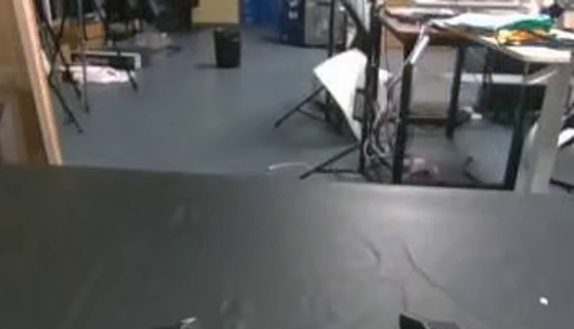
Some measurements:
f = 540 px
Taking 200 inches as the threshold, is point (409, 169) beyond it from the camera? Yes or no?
No.
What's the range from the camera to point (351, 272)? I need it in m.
0.443 meters.
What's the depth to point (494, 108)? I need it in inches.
148.0 inches.
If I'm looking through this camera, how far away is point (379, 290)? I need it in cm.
41.9 centimeters.
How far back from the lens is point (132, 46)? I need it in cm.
549.8 centimeters.
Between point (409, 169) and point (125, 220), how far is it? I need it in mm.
2357 millimeters.
